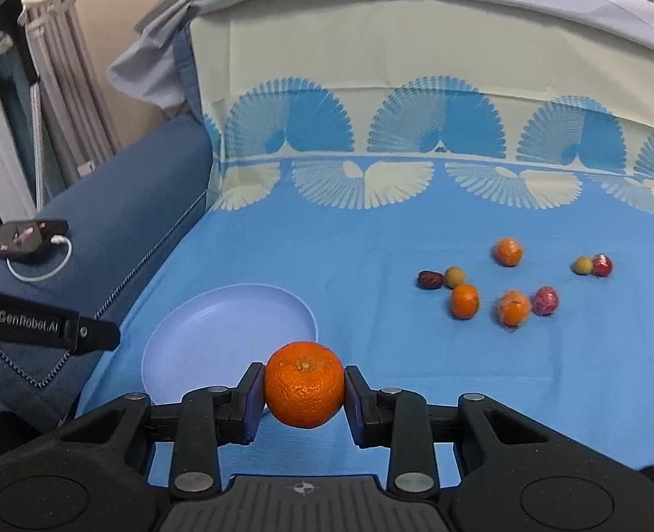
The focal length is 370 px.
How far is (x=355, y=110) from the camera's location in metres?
0.686

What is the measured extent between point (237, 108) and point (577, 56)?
0.710 m

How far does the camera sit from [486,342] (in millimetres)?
366

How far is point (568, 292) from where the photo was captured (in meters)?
0.399

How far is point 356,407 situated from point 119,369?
0.392 meters

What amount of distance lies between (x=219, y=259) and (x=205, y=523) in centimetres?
54.1

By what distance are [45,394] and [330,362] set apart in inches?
14.42

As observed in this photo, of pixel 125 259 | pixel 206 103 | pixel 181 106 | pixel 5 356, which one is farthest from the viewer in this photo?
pixel 181 106

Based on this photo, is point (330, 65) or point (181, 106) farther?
point (181, 106)

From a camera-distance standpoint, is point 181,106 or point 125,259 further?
point 181,106

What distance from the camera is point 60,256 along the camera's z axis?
37.0 centimetres

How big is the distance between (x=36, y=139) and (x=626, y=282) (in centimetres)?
115.9

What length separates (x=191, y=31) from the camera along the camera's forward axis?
2.174ft

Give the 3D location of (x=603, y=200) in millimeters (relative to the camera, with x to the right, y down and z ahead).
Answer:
(507, -125, 540)

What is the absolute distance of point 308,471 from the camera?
0.282 metres

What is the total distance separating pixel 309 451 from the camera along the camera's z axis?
0.297 m

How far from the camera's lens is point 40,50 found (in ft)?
1.919

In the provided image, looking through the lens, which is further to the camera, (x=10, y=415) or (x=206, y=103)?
(x=206, y=103)

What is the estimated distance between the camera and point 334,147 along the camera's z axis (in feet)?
2.373

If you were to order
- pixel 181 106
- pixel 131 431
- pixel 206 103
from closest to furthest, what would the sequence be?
pixel 131 431 → pixel 206 103 → pixel 181 106

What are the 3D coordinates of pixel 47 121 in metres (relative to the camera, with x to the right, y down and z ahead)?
(-0.701, -0.382, 0.704)

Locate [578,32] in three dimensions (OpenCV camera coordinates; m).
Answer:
(0.504, -0.468, 0.507)

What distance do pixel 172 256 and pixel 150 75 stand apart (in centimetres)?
48.7
